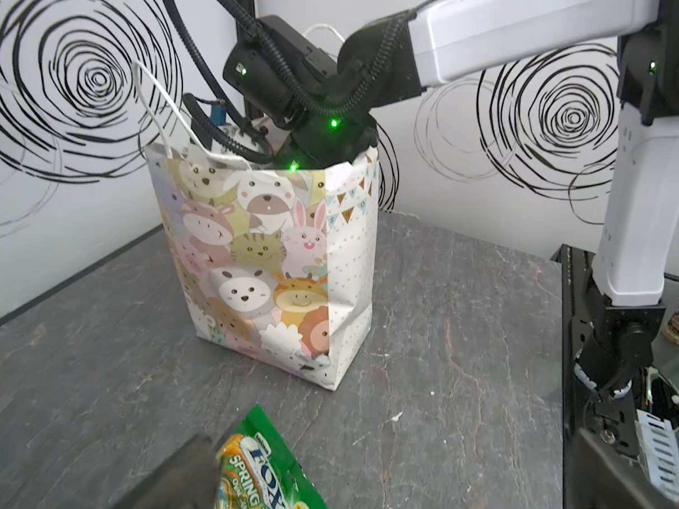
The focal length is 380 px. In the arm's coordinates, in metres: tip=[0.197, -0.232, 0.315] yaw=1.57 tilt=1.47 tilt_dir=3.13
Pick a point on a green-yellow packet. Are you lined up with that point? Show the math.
Green-yellow packet: pixel (269, 498)
Going straight down, the gripper lands: below the image
Offset right in the image ≈ -0.086 m
Offset up in the image ≈ 0.107 m
Image right, in the arm's axes = (cos(yaw), sin(yaw)) = (cos(1.57), sin(1.57)) = (0.001, 1.000)
Image up, in the arm's axes = (-sin(yaw), cos(yaw)) = (-1.000, 0.001)
Move = offset right × image right + offset up × image up = -0.086 × (0.001, 1.000) + 0.107 × (-1.000, 0.001) = (-0.107, -0.086) m
Goal = tip + move = (0.197, -0.232) + (-0.107, -0.086) = (0.090, -0.318) m
Length of the move = √((-0.107)² + (-0.086)²) = 0.137 m
Lined up (within 0.02 m)? 0.137 ≥ 0.02, so no
